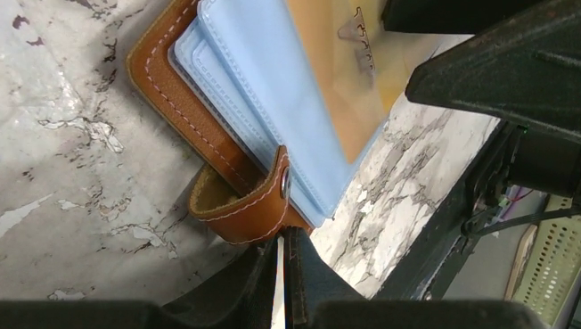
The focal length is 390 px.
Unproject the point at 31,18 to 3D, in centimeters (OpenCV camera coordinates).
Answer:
(-5.1, -2.9, 7.9)

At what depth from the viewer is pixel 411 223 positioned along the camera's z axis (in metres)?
0.260

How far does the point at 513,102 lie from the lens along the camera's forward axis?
4.87 inches

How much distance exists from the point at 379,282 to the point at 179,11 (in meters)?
0.206

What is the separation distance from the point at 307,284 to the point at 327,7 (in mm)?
85

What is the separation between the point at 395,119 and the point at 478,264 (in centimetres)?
32.4

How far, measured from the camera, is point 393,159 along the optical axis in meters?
0.214

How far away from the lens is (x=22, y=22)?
78mm

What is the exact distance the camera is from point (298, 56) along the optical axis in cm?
11.9

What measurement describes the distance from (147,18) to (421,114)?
0.171 m

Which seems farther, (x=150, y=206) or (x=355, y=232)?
(x=355, y=232)

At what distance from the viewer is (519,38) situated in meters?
0.104

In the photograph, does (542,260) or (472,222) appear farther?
(542,260)

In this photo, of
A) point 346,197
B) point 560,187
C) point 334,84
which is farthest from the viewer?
point 560,187

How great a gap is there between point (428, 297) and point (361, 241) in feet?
0.500

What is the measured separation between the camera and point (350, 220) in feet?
0.644

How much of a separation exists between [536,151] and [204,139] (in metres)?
0.355

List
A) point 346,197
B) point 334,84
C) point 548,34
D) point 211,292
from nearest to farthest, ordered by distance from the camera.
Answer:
point 211,292, point 548,34, point 334,84, point 346,197

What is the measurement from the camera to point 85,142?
0.092 m

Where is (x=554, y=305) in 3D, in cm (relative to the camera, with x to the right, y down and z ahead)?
(53.2, 28.3, 74.2)

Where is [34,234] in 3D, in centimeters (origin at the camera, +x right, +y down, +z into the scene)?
(-5.8, 1.6, 8.8)

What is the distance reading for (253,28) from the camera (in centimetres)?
10.3

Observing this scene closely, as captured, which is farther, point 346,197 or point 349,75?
point 346,197
